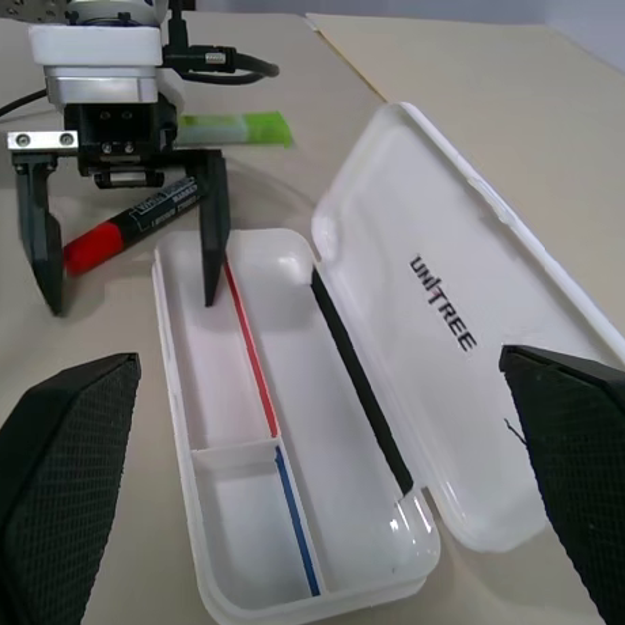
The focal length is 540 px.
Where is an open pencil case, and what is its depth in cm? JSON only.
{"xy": [298, 571], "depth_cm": 20.0}
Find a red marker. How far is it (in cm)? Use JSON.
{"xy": [132, 230], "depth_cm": 30.2}
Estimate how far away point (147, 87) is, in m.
0.228
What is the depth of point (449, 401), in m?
0.209
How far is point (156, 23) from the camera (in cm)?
25.1
